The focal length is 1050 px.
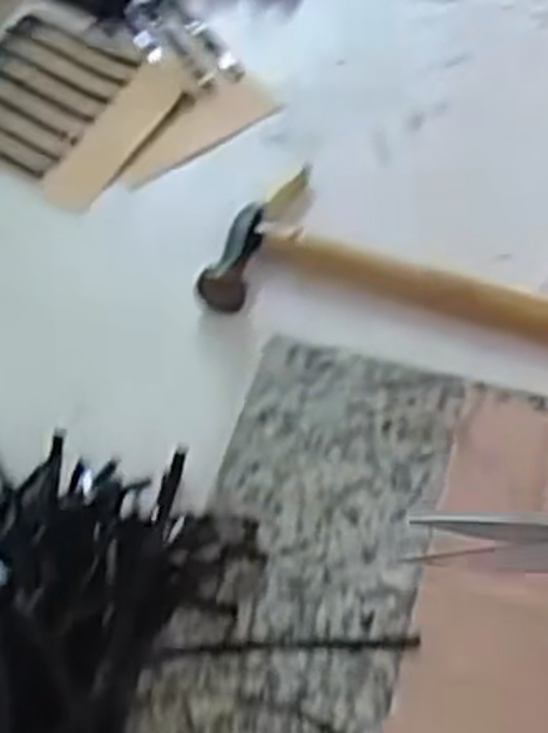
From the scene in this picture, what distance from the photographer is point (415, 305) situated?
0.699 meters

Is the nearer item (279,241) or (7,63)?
(279,241)

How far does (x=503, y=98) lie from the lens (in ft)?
2.679

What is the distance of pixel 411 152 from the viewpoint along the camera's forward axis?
785 mm

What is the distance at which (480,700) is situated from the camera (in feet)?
1.757

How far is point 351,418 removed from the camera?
2.061ft

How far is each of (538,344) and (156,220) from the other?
29.0 cm

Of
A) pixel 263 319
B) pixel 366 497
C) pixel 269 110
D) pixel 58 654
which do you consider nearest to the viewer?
pixel 58 654

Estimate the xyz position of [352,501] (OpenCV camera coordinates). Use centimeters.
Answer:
(4.5, 7.6, 60.1)

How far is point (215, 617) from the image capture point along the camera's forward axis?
0.557 meters

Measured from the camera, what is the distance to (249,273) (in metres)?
0.701

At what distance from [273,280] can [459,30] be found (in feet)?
1.004

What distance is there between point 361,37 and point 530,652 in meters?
0.528

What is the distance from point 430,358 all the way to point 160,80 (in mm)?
328

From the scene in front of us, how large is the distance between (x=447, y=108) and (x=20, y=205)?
13.00 inches

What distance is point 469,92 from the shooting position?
0.818 m

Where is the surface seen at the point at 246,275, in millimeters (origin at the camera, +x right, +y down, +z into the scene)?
(-18, -61, 700)

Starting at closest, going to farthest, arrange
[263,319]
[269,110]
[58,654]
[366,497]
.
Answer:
[58,654] → [366,497] → [263,319] → [269,110]

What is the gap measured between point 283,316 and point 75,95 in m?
0.282

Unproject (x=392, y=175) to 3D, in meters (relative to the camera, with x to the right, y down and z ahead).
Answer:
(0.087, -0.140, 0.773)

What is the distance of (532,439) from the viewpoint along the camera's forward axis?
61.4 cm

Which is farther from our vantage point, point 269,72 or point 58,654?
point 269,72
